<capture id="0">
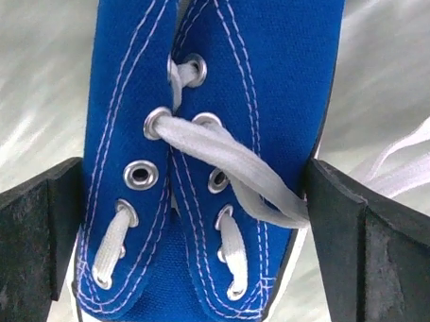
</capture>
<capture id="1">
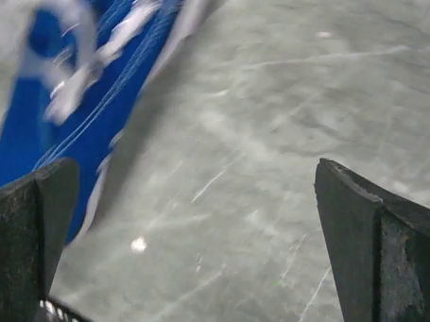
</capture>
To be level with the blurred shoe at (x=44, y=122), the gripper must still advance 0.066 metres.
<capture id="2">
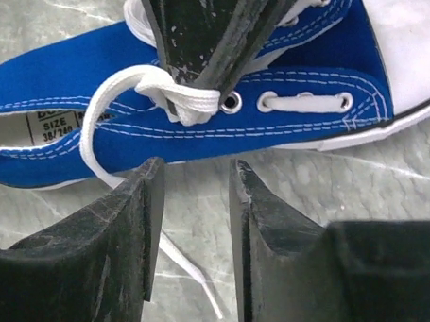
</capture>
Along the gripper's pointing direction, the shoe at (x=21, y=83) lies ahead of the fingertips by 0.050 metres.
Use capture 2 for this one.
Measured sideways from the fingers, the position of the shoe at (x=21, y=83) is 0.081 metres to the left.
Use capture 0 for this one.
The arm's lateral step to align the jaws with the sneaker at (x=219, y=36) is 0.008 metres to the right.
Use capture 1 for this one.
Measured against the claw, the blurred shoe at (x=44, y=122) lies left.
